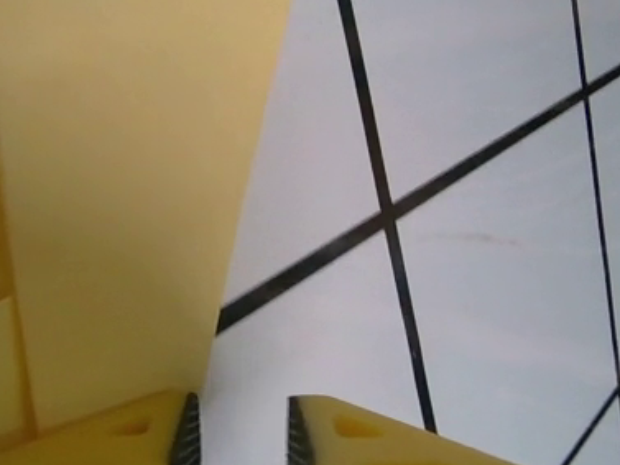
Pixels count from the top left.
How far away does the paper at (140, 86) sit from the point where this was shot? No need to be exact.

8 cm

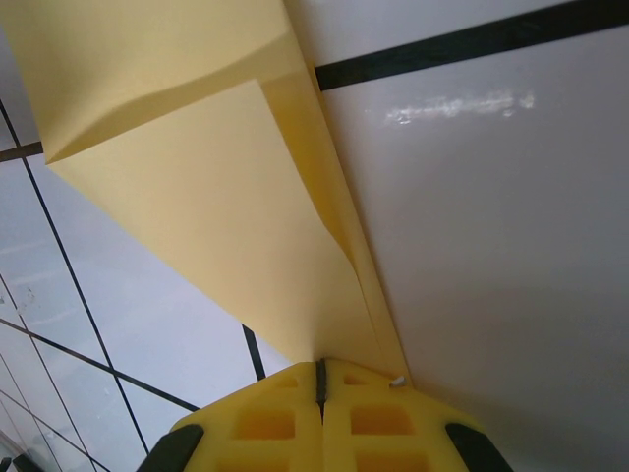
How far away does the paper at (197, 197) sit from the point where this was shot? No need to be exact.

9 cm

